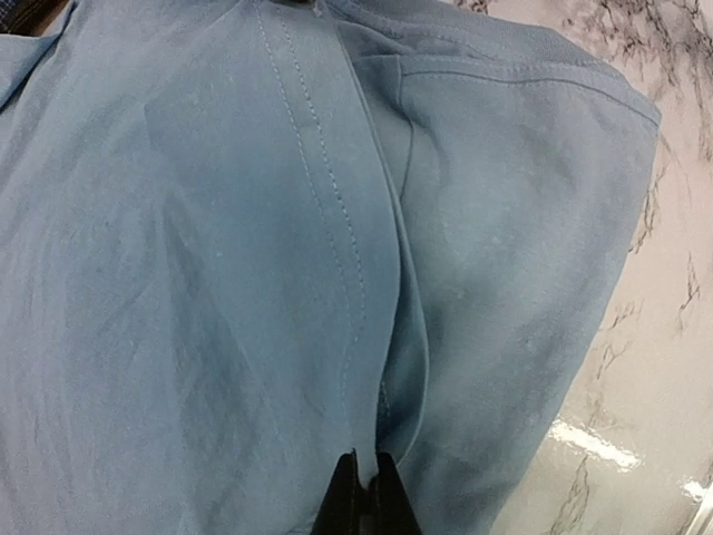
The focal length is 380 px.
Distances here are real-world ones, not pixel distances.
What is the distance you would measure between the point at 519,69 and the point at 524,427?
5.09 inches

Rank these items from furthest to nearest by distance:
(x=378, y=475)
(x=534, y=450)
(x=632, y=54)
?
(x=632, y=54) > (x=534, y=450) > (x=378, y=475)

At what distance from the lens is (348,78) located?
0.13 m

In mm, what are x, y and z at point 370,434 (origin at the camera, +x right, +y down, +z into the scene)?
(2, 50, 111)

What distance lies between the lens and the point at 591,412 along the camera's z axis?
11.6 centimetres

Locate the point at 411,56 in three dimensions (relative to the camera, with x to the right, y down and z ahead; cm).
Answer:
(1.8, -8.2, 12.5)

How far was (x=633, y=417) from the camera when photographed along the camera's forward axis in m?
0.11

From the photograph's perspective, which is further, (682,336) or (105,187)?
(105,187)

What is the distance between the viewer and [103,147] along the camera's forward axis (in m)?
0.14

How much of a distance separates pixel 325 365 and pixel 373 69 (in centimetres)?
10.7

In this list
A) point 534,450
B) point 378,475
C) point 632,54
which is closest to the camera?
point 378,475

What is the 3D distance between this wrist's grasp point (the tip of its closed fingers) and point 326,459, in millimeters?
23

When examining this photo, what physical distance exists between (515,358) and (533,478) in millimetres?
49

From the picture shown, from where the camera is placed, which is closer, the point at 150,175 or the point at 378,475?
the point at 378,475

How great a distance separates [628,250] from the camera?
123mm

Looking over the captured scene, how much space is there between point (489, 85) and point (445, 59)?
0.064 ft

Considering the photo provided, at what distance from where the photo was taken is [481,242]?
118 mm

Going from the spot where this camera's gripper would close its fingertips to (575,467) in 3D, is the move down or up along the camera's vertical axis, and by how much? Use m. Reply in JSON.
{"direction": "down", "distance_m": 0.020}

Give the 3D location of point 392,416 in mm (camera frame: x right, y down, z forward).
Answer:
(9, 44, 113)

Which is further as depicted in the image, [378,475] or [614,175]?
[614,175]

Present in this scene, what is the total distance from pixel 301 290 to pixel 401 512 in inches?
2.91

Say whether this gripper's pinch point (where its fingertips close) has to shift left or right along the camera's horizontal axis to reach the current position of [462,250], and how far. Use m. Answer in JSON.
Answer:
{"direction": "right", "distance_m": 0.031}

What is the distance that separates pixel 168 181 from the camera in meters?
0.13

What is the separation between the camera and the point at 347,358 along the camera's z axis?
0.12 metres

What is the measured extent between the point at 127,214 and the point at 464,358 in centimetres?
14.2

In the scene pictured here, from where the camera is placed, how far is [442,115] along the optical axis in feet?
0.39

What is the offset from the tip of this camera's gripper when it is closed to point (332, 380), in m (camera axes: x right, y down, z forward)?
(-0.011, -0.020, 0.021)
